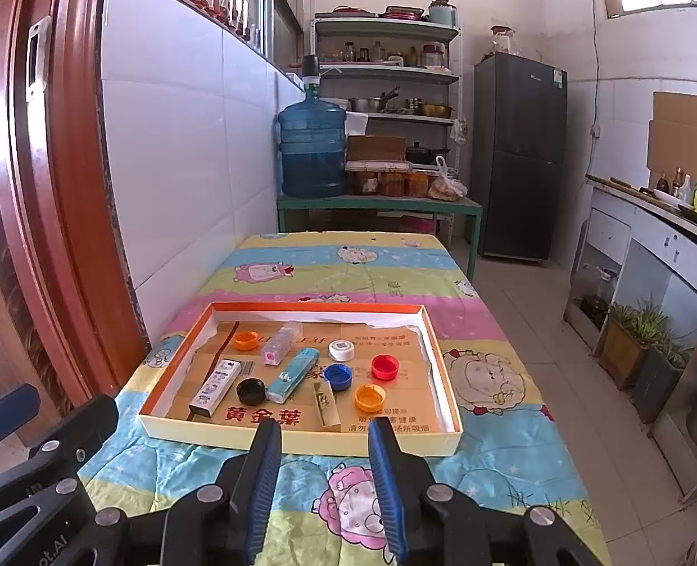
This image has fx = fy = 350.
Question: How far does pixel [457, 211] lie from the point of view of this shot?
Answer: Somewhere near 1311mm.

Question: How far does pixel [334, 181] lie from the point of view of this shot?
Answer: Somewhere near 1352mm.

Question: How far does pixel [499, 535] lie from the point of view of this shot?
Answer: Somewhere near 58mm.

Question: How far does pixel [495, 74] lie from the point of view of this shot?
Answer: Somewhere near 1791mm.

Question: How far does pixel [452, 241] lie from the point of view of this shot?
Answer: Somewhere near 2534mm.

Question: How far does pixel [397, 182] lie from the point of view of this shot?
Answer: Somewhere near 1363mm.

